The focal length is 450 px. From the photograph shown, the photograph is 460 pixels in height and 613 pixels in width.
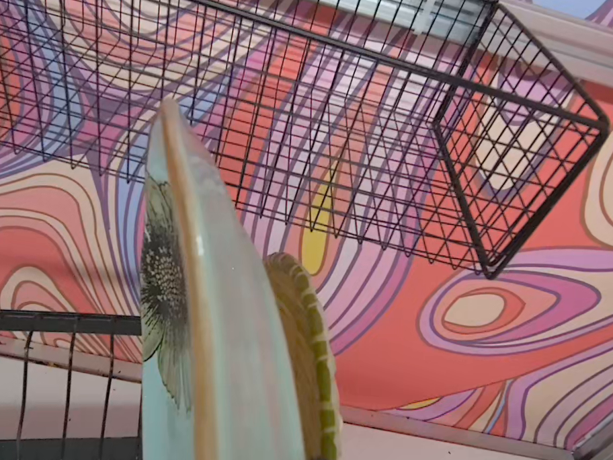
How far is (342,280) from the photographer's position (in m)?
0.499

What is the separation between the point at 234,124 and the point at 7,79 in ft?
0.654

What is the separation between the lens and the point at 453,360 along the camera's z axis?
569mm

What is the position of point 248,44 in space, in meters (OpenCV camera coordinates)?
(-0.049, -0.140, 0.359)

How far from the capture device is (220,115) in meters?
0.393

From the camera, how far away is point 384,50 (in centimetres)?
36.4

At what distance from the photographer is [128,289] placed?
0.499 metres

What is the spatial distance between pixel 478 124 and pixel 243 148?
20.6 cm

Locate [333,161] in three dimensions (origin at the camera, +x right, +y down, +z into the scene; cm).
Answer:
(2.2, -5.9, 42.1)

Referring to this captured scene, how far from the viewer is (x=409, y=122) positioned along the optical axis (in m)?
0.396

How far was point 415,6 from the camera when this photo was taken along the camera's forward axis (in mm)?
300

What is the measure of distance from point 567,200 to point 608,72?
0.467 ft

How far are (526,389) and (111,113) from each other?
1.881 feet

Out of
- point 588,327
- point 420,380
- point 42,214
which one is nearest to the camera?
point 42,214

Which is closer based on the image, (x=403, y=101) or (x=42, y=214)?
(x=403, y=101)

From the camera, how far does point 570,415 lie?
2.058 ft
